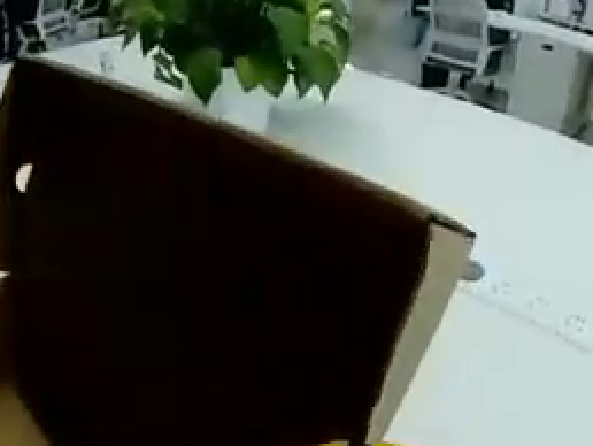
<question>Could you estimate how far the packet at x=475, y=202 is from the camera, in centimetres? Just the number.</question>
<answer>can't see any packet</answer>
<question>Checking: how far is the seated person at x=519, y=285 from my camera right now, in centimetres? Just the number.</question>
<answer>no seated person in this image</answer>
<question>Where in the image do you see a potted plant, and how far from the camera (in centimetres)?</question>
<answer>x=230, y=24, 62.9 cm</answer>
